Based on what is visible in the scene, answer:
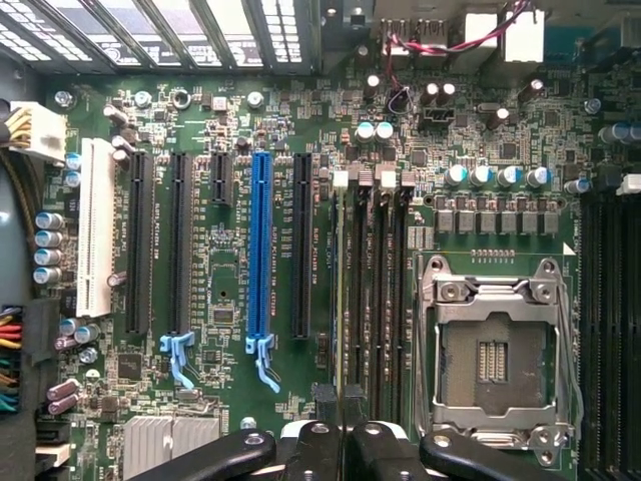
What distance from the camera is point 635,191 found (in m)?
0.181

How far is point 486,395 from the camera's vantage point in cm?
19.4

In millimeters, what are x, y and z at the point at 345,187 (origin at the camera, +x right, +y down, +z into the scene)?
(12, -26, 182)

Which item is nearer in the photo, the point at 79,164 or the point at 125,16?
the point at 125,16

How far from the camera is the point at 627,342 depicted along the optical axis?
0.636 feet

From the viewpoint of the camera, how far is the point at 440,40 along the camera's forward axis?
186mm

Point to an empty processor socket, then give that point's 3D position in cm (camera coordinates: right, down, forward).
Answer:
(491, 362), at (8.5, 5.8, 19.4)

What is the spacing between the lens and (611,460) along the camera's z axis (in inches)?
7.54

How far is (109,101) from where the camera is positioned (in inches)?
8.02

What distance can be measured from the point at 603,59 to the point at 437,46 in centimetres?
8.4

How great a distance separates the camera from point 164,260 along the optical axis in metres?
0.201

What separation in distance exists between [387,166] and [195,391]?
0.149m

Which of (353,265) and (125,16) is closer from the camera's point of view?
(125,16)

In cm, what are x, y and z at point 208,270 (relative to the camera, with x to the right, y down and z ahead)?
(-5.7, 1.3, 20.1)

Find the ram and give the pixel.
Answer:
[341,291]

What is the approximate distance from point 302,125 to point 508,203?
112 millimetres

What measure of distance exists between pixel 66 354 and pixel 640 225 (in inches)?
11.71

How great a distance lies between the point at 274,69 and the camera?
19.8 centimetres
